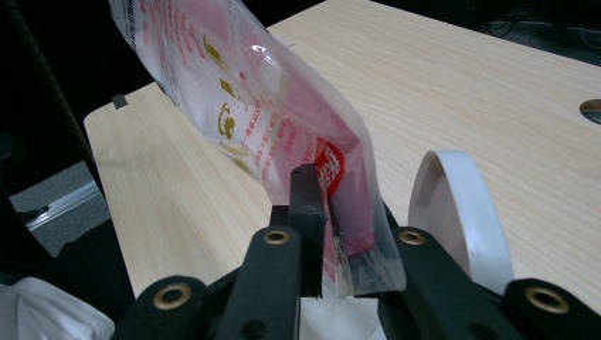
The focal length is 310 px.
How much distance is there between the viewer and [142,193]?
383 millimetres

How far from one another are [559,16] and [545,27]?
6.4 centimetres

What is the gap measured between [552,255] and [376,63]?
345 millimetres

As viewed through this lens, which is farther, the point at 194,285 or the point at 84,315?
the point at 84,315

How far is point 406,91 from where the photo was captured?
1.399 feet

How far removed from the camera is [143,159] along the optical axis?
1.398 feet

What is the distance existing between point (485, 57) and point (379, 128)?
215 mm

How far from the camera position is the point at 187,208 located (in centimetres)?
35.4

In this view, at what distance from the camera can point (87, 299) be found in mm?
371

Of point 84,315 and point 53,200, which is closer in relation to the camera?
point 84,315

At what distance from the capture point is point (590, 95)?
1.202 feet

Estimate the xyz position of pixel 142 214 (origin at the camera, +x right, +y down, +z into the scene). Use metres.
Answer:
(-0.185, 0.053, 0.360)

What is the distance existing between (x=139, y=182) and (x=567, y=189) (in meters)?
0.475

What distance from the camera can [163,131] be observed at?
1.512 feet

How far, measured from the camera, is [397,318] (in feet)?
0.203

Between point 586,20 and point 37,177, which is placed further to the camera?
point 586,20

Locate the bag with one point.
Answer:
[262,121]

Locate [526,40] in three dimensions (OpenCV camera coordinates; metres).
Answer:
(1.106, -0.632, 1.492)
